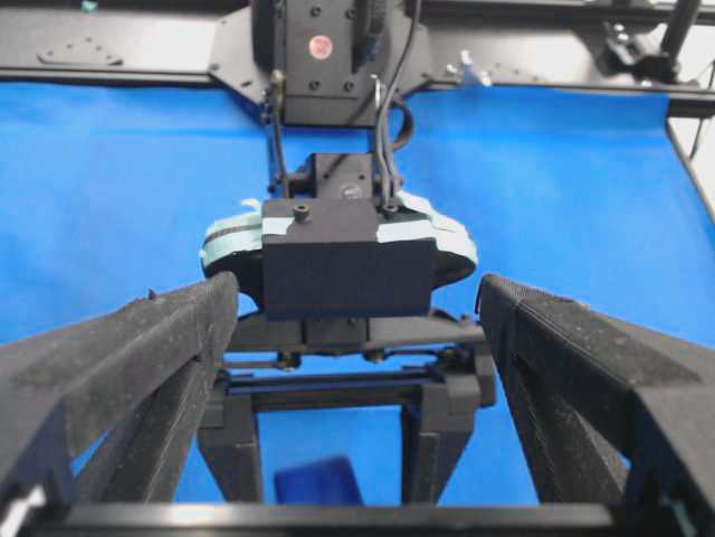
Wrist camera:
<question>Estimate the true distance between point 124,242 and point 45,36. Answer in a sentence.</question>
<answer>That's roughly 29.5 cm.</answer>
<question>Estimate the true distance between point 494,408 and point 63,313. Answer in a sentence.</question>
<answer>That's roughly 27.4 cm.</answer>
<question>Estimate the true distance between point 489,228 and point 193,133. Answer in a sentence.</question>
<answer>That's roughly 24.7 cm.</answer>
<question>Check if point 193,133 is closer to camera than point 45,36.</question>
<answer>yes</answer>
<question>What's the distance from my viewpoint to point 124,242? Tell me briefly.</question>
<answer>Depth: 49.4 cm.</answer>
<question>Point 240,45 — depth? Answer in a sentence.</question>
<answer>I'd estimate 62.2 cm.</answer>
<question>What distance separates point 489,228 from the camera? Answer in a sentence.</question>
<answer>It's roughly 51.9 cm from the lens.</answer>
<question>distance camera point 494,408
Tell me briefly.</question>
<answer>Roughly 42.0 cm from the viewpoint.</answer>
